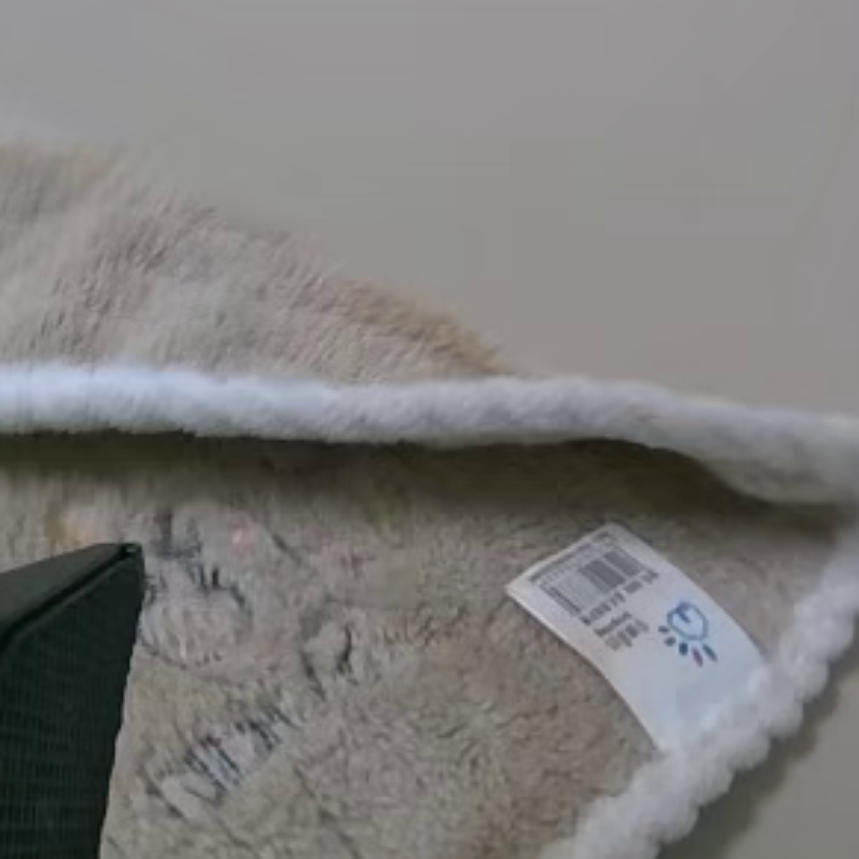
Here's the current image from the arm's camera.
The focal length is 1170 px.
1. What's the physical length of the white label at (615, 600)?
0.033 m.
